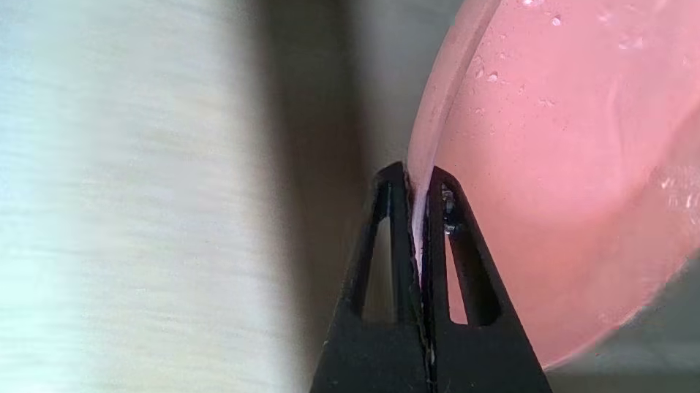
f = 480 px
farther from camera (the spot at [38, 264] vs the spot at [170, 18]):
spot at [38, 264]
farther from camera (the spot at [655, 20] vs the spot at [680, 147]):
spot at [680, 147]
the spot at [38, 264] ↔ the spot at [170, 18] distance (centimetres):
12.4
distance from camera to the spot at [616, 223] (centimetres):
19.7
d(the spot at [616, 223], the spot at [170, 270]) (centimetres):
19.0
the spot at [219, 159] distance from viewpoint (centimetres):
19.4
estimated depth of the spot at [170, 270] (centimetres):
20.7
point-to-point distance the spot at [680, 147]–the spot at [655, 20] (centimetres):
5.9
